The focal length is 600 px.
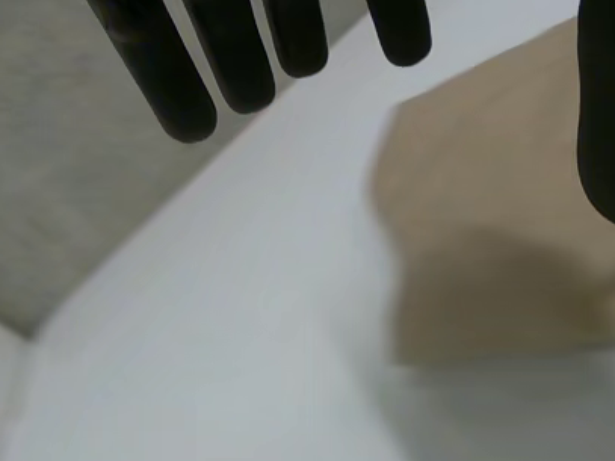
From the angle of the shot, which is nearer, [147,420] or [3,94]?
[147,420]

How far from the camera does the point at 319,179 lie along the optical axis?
1.715 ft

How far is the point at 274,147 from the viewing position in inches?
24.72

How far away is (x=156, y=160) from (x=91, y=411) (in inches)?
11.77

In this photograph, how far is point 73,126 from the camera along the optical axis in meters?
0.67

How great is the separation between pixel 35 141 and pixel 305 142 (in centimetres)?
29.7

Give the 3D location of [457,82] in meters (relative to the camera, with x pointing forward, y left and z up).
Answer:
(0.457, -0.119, 0.118)

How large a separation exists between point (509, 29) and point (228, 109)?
359 mm

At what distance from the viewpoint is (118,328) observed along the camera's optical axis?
0.59 metres

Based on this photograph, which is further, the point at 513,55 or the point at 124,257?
the point at 124,257

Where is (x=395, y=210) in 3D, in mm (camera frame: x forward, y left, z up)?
(411, -61, 14)

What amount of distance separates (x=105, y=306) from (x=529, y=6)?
0.50 meters

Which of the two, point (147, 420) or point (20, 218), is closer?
point (147, 420)

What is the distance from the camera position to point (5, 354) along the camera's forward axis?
67.8 cm

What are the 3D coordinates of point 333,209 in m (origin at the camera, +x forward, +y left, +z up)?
(0.478, -0.021, 0.017)

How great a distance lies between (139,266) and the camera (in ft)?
2.15

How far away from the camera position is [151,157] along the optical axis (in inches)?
27.76

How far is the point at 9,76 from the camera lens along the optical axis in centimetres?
63.1

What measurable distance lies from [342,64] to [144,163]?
0.26m

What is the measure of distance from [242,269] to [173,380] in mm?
101

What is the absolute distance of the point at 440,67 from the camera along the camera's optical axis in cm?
49.9
